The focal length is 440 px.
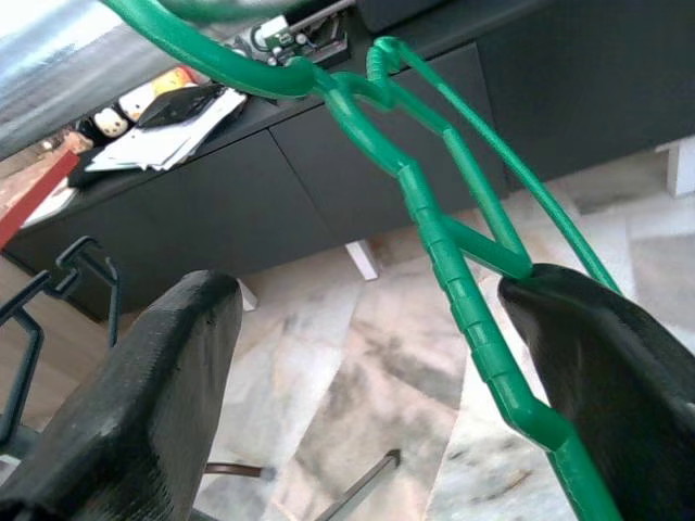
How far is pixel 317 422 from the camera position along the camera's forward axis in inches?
38.81

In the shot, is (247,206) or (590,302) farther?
(247,206)

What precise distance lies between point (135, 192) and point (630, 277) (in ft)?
3.343

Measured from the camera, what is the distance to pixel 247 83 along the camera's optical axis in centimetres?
7.8

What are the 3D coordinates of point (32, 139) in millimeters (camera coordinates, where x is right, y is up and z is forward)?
(-82, 32, 113)

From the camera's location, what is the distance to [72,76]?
0.315ft

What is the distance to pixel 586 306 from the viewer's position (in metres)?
0.071

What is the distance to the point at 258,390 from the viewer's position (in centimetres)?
111.8

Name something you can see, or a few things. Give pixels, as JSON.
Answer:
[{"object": "green hanger", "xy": [456, 272]}]

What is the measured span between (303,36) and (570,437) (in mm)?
1034

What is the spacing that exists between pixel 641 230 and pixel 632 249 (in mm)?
55

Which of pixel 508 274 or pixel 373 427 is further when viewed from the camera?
pixel 373 427

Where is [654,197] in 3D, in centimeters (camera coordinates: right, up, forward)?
(68.0, 14.8, 99.2)

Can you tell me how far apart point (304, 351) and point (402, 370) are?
0.922 ft

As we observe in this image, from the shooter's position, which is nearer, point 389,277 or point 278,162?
point 278,162

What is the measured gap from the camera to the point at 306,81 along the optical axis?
85 millimetres

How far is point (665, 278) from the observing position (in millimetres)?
862

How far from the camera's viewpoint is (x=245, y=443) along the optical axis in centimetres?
102.7
